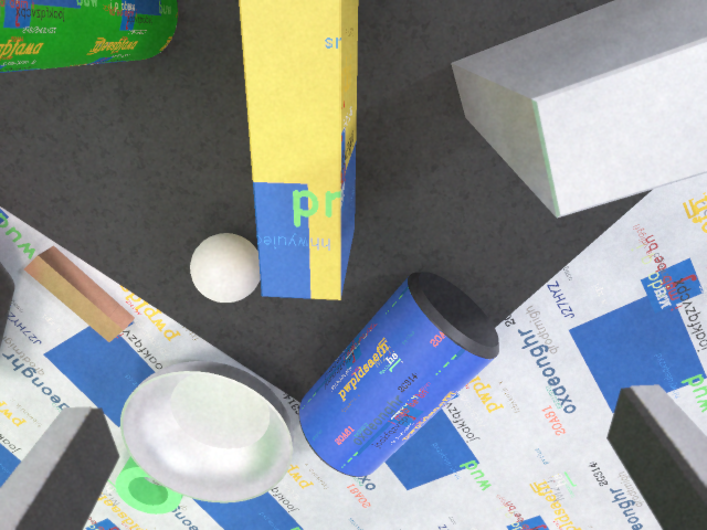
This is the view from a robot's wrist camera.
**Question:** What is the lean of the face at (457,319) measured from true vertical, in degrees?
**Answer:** 0°

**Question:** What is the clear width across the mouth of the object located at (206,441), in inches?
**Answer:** 4.6 in

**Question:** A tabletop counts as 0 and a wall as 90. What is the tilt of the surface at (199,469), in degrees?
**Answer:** 50°

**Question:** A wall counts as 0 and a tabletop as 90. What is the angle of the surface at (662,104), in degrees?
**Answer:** 90°

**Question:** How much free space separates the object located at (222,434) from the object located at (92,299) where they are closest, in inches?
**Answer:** 1.4 in

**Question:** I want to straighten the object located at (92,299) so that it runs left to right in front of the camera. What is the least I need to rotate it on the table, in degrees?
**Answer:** 50°

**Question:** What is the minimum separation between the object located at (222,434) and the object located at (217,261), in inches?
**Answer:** 2.0 in

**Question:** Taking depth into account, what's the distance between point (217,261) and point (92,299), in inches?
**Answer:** 4.3 in

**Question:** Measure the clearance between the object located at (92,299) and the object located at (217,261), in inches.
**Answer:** 2.9 in

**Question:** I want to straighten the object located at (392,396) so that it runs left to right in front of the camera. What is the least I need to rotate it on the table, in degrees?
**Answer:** 55°

